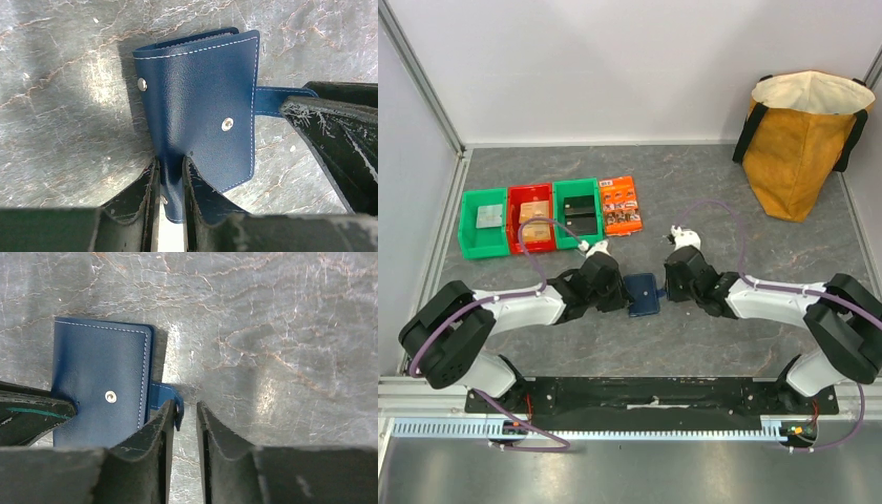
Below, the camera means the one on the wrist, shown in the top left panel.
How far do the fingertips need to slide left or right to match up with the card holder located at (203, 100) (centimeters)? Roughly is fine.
2 cm right, roughly.

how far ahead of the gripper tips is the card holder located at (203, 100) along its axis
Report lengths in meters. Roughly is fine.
0.02 m ahead.

